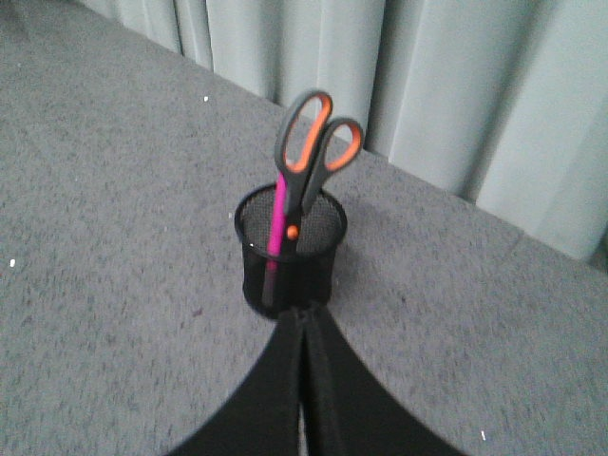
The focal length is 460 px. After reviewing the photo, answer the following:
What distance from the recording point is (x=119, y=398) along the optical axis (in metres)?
0.353

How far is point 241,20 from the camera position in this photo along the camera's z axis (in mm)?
605

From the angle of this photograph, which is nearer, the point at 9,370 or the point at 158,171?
the point at 9,370

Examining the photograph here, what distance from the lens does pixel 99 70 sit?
68.9 centimetres

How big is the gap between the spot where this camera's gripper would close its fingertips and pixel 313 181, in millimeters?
266

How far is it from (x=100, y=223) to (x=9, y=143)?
0.621 feet

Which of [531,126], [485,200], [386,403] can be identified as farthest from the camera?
[485,200]

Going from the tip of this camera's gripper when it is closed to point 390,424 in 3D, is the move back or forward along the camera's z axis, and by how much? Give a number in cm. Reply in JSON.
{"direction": "back", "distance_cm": 5.1}

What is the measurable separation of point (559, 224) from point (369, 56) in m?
0.265

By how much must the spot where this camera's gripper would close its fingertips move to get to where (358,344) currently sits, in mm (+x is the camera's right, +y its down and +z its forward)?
(43, 75, 278)

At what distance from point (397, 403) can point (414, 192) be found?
0.478 meters

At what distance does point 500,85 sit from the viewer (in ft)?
1.489

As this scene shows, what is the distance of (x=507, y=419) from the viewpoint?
35.8cm

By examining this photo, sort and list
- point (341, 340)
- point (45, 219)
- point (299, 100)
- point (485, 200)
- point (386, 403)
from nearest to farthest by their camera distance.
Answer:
point (386, 403) < point (341, 340) < point (299, 100) < point (45, 219) < point (485, 200)

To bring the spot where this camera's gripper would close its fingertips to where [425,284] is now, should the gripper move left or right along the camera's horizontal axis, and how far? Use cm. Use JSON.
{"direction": "right", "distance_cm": 11.1}

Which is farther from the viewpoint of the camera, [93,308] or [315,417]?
[93,308]

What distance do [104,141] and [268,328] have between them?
33.4cm

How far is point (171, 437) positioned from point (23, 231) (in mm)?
268

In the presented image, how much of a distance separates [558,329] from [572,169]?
0.471 ft

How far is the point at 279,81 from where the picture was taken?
0.654 m

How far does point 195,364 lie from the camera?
0.375 metres

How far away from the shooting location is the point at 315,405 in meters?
0.076

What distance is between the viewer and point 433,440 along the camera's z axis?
0.062 m

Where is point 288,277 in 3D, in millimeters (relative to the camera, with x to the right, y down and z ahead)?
(-16, 48, 373)

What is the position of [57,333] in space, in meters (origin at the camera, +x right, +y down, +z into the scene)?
(-0.207, 0.096, 0.388)

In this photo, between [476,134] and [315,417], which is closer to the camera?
[315,417]

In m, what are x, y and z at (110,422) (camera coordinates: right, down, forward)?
(-0.143, 0.148, 0.340)
